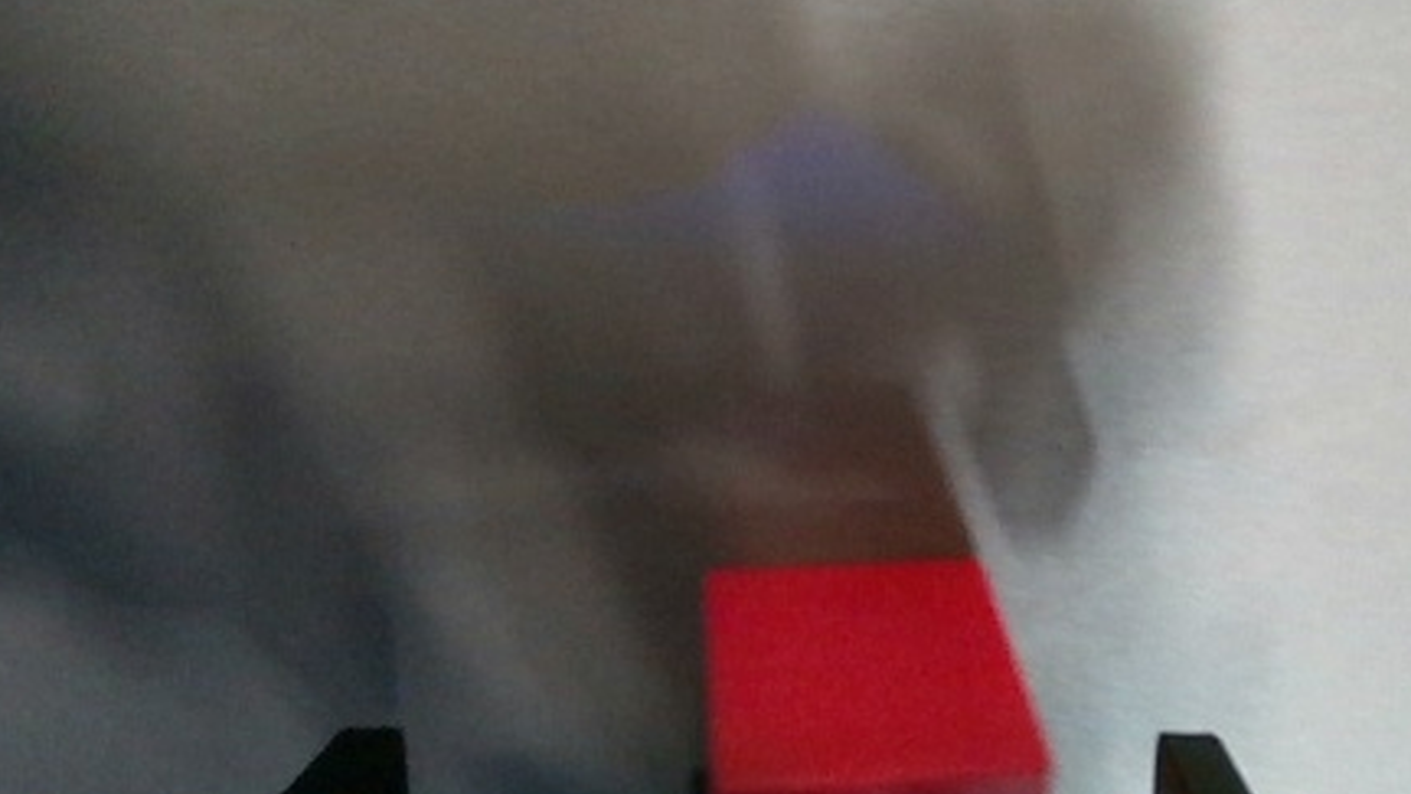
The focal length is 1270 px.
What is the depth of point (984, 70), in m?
0.122
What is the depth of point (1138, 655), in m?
0.171
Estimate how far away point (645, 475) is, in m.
0.143
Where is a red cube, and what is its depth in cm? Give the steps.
Position in the image: (876, 753)
Endpoints: (711, 786), (1051, 775)
Size in the image = √((1051 - 711)² + (786 - 775)²) = 340 px
Actual size ≈ 3.3 cm
Distance from the camera = focal length × actual size / size in the image = 1270 × 3.3 / 340 = 12.3 cm
